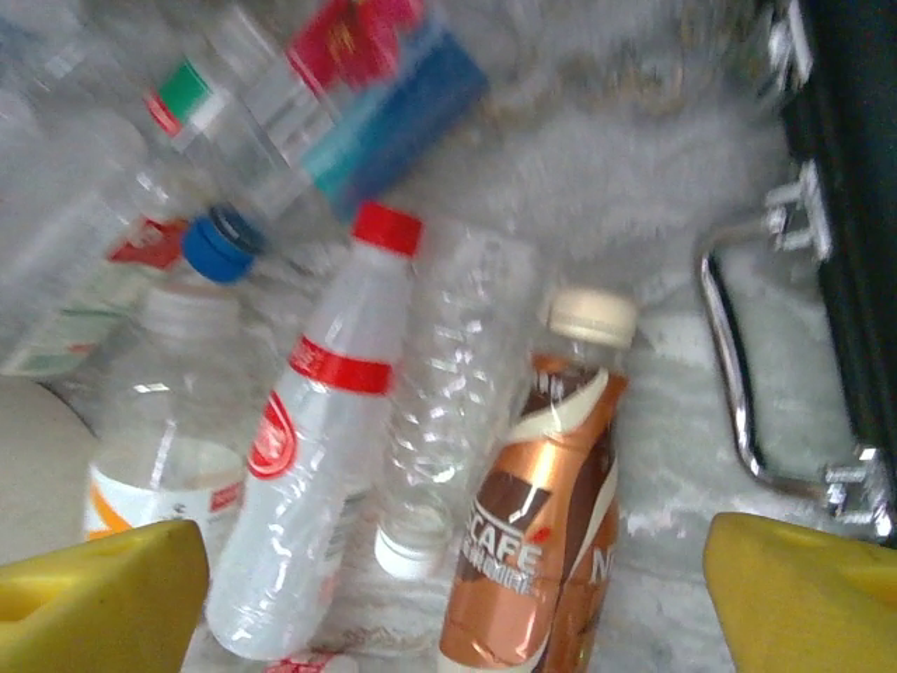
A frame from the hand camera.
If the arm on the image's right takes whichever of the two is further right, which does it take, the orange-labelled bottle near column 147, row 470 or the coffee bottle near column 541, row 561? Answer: the coffee bottle
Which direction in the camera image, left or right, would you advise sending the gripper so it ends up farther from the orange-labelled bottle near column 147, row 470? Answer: right
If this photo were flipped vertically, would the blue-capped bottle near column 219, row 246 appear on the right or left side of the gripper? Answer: left
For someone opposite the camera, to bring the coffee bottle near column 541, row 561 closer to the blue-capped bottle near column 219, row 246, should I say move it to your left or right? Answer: right
